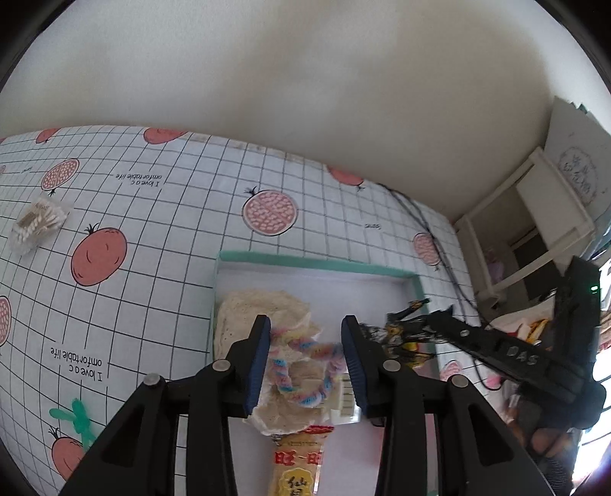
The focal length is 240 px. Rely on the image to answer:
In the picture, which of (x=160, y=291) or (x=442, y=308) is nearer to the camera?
(x=160, y=291)

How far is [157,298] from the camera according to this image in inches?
6.91

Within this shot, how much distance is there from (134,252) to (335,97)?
341 mm

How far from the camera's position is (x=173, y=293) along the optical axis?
7.20 inches

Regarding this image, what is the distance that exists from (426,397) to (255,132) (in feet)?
1.337

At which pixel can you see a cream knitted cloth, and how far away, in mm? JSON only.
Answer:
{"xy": [256, 308], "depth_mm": 187}

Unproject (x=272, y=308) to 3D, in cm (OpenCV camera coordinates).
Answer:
(-2.7, 3.8, 19.4)

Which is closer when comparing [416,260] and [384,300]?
[384,300]

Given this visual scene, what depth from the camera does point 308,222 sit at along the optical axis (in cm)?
27.8

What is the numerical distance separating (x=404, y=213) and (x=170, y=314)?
371 mm

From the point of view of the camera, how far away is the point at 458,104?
0.266 metres

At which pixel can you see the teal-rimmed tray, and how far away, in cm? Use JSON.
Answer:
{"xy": [317, 263], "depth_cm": 22.5}

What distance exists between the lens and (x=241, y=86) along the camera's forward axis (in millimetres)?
273

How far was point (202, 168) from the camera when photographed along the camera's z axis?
0.257 meters

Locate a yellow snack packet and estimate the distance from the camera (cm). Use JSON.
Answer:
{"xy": [299, 465], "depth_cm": 12.8}

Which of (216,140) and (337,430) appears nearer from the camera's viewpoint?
(337,430)

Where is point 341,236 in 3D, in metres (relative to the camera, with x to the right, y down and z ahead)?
(0.046, -0.033, 0.287)

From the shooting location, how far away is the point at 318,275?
0.780 feet

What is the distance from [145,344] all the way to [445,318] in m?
0.250

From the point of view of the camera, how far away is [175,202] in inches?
8.76
